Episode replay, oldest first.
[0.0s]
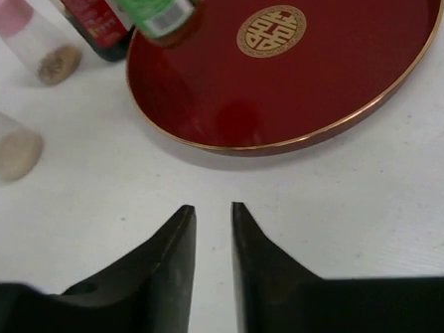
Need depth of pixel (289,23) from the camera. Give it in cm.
~37.8 centimeters.
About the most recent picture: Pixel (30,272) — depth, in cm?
~35.5 centimeters.
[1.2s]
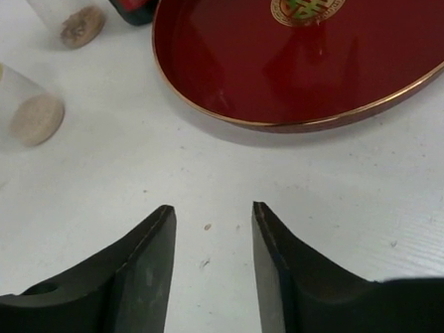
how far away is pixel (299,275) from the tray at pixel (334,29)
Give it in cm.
~29.3 centimeters.
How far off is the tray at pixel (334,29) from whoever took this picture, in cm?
~32.5 centimeters.
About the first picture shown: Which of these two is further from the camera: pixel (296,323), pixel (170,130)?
Pixel (170,130).
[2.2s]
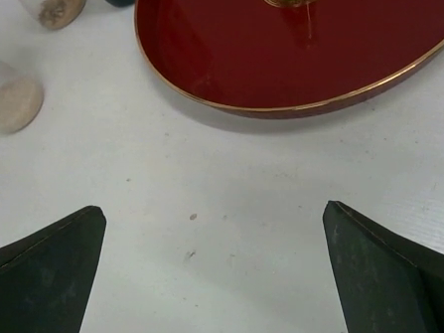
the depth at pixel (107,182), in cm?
~32.7 centimeters.
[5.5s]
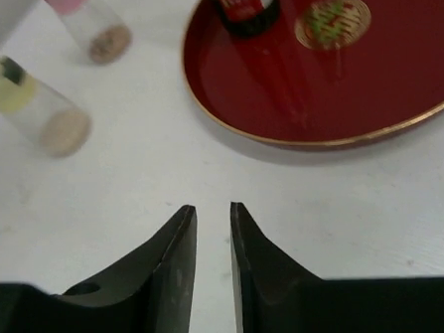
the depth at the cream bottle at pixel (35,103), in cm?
~38.2 centimeters.
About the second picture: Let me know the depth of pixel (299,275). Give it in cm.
~7.9 centimeters.
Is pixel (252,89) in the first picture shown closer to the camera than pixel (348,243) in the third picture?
No.
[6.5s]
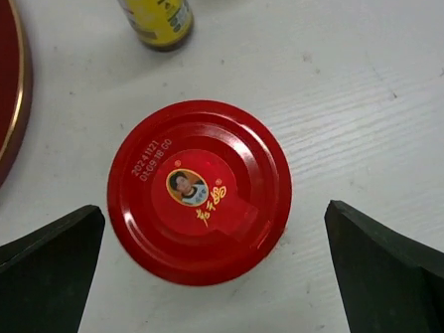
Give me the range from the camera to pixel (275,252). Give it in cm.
~26.0 centimeters.
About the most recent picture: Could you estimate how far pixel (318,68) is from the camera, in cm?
~27.8 centimeters.
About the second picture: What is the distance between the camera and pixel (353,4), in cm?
~32.9 centimeters.
